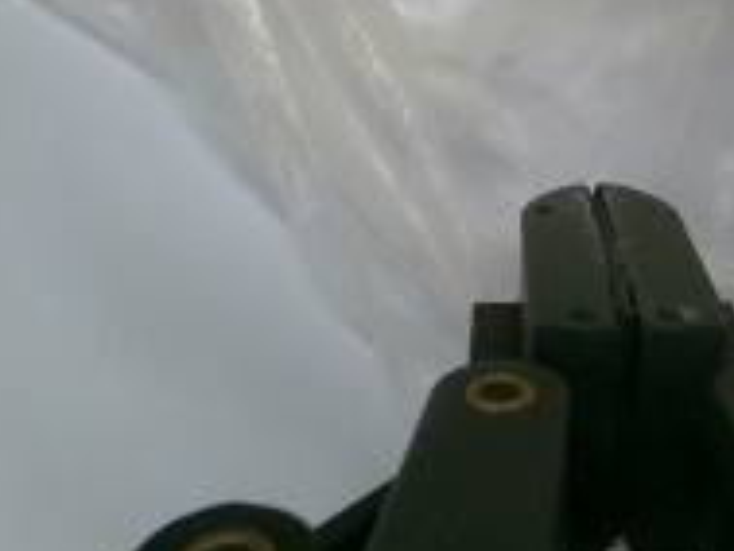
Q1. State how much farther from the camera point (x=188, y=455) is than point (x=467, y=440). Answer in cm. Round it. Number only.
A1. 10

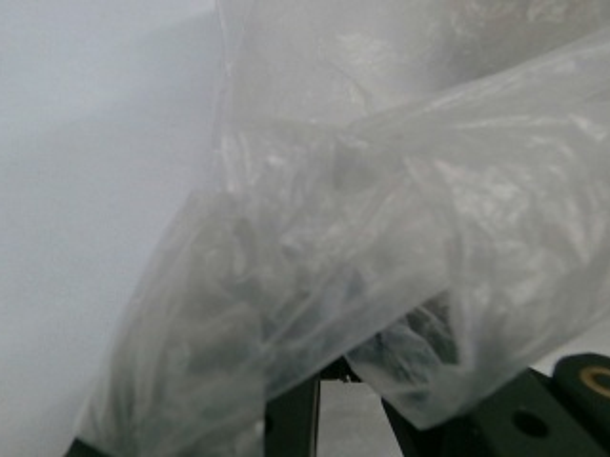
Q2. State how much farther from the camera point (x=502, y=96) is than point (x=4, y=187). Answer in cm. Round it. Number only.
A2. 5

